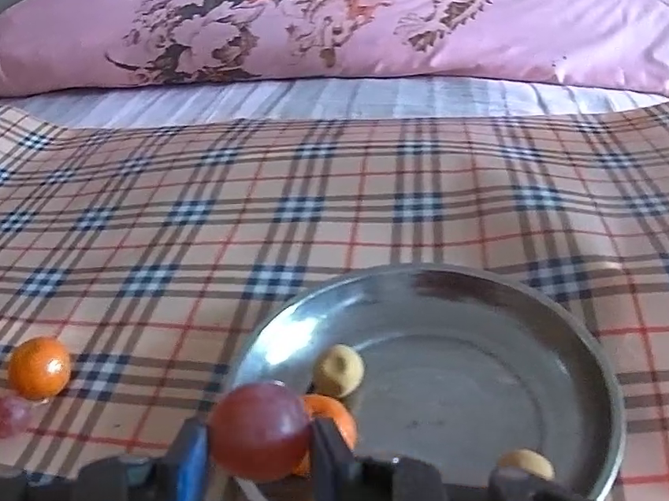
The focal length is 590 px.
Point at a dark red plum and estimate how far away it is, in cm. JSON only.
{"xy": [260, 430], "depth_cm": 13.5}
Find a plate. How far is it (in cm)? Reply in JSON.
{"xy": [603, 375], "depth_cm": 28.0}
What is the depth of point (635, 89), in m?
0.714
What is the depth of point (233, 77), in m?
0.845
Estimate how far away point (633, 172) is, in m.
0.457
